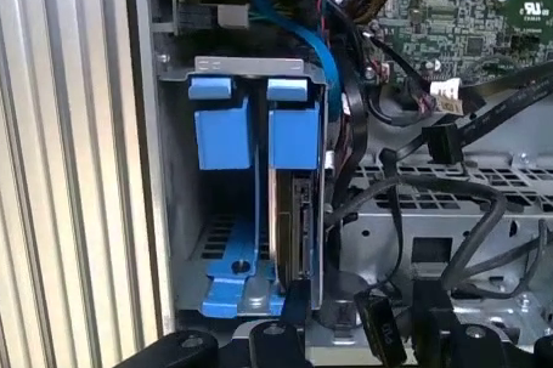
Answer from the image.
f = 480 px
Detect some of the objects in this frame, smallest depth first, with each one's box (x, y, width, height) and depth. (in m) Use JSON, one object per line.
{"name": "black cable", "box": [331, 50, 37, 158], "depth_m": 0.236}
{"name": "black cable", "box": [367, 187, 38, 103], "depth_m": 0.277}
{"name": "black cable", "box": [395, 132, 33, 31], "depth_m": 0.340}
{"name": "black cable", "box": [367, 86, 66, 42], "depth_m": 0.342}

